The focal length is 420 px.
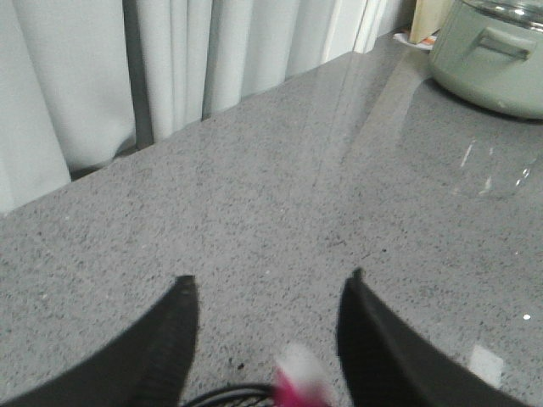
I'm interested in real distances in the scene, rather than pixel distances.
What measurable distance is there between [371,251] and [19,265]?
0.889 feet

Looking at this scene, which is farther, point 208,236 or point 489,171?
point 489,171

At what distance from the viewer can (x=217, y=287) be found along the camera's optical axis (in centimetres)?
30.7

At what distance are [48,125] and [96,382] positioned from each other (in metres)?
0.32

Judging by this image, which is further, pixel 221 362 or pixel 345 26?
pixel 345 26

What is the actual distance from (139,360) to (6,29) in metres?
0.28

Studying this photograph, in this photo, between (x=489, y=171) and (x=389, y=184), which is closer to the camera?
(x=389, y=184)

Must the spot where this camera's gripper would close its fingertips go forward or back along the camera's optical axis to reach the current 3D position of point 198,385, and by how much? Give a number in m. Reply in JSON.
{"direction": "forward", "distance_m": 0.131}

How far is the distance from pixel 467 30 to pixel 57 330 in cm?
64.5

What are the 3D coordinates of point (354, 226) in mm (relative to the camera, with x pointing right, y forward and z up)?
(76, 388, -37)

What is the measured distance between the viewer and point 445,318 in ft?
1.04

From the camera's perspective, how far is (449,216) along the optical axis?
425mm

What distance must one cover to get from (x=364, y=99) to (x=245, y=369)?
0.47m

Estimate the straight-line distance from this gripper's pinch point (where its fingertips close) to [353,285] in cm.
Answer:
2.4

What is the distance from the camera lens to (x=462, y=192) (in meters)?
0.46

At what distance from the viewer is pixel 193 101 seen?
1.651 feet

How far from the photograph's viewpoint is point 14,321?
260 millimetres

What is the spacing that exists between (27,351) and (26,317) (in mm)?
25

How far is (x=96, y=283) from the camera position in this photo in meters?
0.29

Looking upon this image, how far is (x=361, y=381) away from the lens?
108 millimetres

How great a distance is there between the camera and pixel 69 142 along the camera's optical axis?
0.41m

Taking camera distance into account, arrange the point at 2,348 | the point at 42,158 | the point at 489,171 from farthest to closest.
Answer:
the point at 489,171 > the point at 42,158 > the point at 2,348

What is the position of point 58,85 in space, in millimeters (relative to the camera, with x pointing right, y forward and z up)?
(-187, 370, 89)

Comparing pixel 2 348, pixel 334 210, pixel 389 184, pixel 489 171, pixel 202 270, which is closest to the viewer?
pixel 2 348

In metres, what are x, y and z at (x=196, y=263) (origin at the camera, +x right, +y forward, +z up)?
(-0.058, 0.323, -0.059)

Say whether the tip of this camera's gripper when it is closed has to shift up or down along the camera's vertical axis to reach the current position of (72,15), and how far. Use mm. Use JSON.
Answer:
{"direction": "up", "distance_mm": 173}

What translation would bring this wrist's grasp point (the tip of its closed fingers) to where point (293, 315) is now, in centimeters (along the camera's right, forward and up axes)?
(1.6, 18.2, -5.8)
